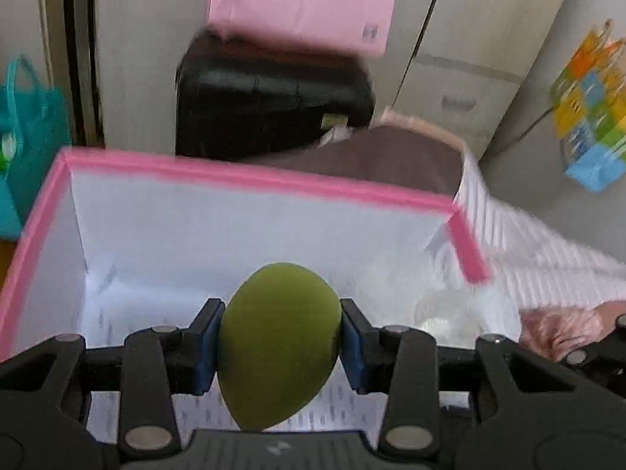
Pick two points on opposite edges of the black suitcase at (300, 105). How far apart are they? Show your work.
Actual size ~ 34.7 cm
Edge pixels: (176, 92), (372, 113)
Size in pixels = sqrt((372 - 176)**2 + (113 - 92)**2) = 197 px
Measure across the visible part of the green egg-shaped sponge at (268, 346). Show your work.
Actual size ~ 3.4 cm
Edge pixels: (219, 341), (336, 355)
Size in pixels = sqrt((336 - 219)**2 + (355 - 341)**2) = 118 px
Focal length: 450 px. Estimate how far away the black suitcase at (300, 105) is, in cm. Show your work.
Depth = focal length * actual size / size in pixels = 450 * 34.7 / 197 = 79.3 cm
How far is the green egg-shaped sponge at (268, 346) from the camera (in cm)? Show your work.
Depth = focal length * actual size / size in pixels = 450 * 3.4 / 118 = 13.0 cm
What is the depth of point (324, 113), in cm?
76.3
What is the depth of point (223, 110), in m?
0.755
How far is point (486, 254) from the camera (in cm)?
38.0
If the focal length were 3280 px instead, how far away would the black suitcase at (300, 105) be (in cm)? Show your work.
Depth = focal length * actual size / size in pixels = 3280 * 34.7 / 197 = 577.7 cm
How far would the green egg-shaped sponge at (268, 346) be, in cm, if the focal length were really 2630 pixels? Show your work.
Depth = focal length * actual size / size in pixels = 2630 * 3.4 / 118 = 75.8 cm
